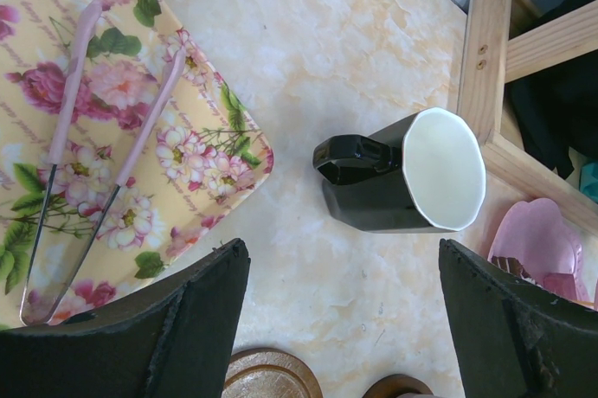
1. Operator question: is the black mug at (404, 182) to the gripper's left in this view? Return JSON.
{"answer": false}
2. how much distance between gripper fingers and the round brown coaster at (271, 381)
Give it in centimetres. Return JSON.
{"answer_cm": 16.9}
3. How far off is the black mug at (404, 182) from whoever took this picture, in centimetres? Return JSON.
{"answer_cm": 22.7}
